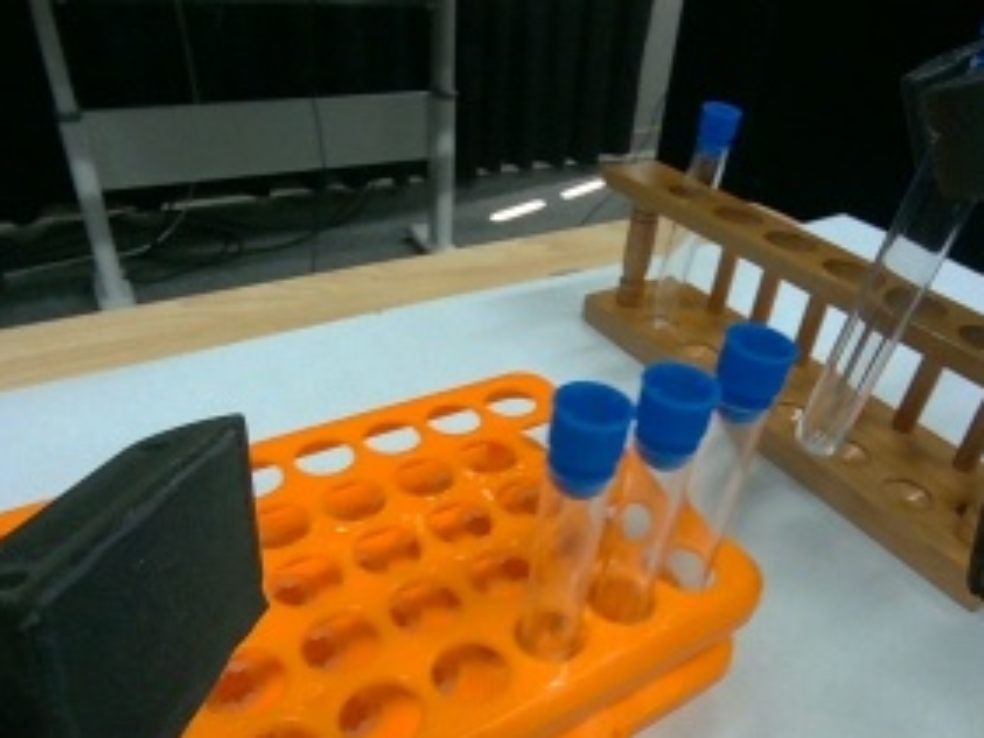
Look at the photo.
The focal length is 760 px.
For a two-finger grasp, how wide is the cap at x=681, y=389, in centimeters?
1.3
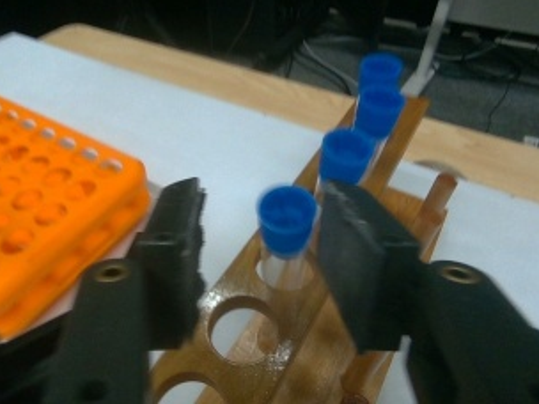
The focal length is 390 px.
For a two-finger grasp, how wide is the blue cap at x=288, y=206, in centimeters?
1.2
